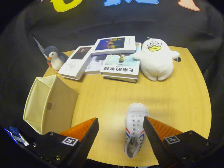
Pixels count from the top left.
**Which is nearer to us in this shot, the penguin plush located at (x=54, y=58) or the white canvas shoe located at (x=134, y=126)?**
white canvas shoe

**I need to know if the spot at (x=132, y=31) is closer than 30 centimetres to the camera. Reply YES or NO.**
NO

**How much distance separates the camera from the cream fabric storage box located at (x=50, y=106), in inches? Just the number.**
10.5

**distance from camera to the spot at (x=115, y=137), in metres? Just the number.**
0.294

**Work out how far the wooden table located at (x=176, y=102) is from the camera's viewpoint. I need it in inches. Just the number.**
12.3

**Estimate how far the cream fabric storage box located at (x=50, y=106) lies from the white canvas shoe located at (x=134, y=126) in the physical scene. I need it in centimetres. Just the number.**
30.8

